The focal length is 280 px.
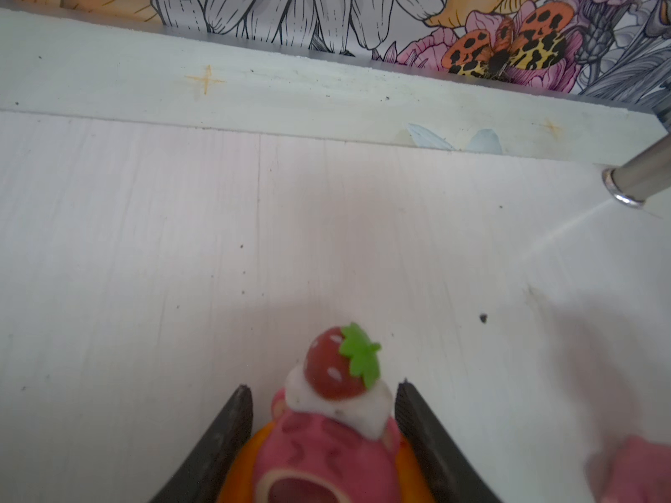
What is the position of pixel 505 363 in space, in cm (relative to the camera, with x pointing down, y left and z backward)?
(4.7, -7.6, -13.1)

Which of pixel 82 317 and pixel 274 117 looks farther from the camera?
pixel 274 117

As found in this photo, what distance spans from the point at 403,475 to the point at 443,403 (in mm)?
64

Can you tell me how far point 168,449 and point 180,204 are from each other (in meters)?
0.088

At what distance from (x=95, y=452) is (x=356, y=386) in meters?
0.086

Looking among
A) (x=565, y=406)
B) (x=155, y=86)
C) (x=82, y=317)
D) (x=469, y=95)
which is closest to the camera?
(x=82, y=317)

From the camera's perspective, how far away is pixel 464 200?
0.165 metres

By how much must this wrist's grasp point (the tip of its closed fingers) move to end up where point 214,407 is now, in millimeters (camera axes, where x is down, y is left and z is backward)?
(3, 38, -3)

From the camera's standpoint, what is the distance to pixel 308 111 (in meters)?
0.255

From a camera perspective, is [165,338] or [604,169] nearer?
[165,338]

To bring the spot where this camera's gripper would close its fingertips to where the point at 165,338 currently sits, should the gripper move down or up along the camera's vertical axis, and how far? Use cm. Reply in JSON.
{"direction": "up", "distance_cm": 1.8}

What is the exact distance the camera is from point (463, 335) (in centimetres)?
13.2

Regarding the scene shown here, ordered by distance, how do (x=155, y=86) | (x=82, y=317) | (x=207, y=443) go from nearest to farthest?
(x=207, y=443)
(x=82, y=317)
(x=155, y=86)

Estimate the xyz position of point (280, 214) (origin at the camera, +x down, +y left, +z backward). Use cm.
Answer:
(-1.7, 2.7, -13.4)

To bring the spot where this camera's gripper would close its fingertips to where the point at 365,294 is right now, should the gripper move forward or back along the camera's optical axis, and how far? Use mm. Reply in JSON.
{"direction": "forward", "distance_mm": 33}

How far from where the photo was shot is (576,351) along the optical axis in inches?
5.60

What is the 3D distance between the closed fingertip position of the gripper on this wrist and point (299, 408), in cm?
2.9

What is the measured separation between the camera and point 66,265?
4.09 inches

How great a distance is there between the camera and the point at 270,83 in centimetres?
25.8

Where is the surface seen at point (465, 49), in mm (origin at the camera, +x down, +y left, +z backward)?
(-229, -157, -341)

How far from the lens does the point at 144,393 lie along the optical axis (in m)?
0.095

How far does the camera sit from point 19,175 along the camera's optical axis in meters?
0.112

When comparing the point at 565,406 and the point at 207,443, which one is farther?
the point at 565,406

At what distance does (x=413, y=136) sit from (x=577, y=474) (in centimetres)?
24.5

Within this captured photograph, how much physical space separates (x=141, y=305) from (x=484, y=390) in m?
0.143

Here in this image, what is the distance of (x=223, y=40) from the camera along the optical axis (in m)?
0.290

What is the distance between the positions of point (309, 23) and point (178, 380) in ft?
1.109
